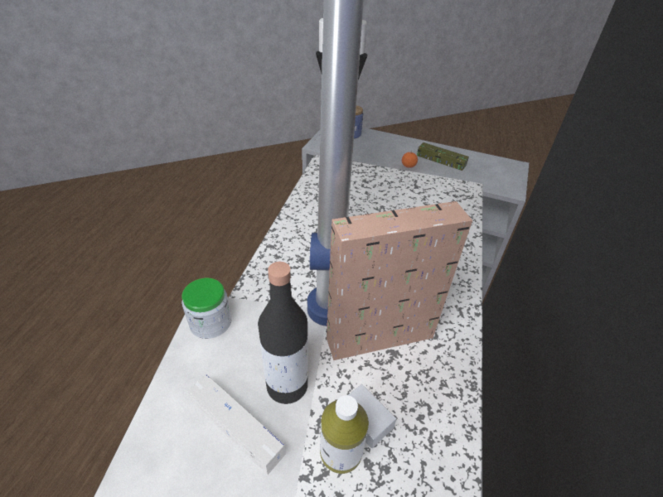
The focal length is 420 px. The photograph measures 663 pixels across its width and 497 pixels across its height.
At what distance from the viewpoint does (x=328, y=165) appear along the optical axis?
26.16 inches

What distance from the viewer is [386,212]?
2.134ft

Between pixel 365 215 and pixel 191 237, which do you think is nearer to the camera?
pixel 365 215

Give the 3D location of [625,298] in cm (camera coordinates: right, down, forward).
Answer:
(44.8, 7.6, 63.5)

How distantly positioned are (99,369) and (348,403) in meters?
1.633

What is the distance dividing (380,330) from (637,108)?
594 mm

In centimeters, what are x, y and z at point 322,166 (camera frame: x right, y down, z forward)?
(-1.4, -13.3, 67.3)

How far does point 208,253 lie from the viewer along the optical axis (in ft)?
7.780

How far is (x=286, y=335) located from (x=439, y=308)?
32.3cm

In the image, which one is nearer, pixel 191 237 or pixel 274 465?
pixel 274 465

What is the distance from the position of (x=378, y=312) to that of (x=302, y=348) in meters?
0.162

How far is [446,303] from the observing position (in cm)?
92.3

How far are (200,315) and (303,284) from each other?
254mm

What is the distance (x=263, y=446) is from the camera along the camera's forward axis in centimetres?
64.5

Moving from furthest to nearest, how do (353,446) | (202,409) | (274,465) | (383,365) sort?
(383,365) > (202,409) > (274,465) > (353,446)

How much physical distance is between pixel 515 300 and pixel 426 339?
1.619 ft

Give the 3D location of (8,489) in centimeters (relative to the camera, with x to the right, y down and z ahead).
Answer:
(-113.0, 84.3, 145.8)

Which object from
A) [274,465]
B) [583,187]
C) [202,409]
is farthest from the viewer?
[583,187]

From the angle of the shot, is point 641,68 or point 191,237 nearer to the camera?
point 641,68

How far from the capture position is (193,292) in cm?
79.2

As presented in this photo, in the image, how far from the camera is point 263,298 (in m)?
0.915

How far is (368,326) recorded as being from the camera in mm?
760

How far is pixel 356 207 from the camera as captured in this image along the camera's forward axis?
46.16 inches
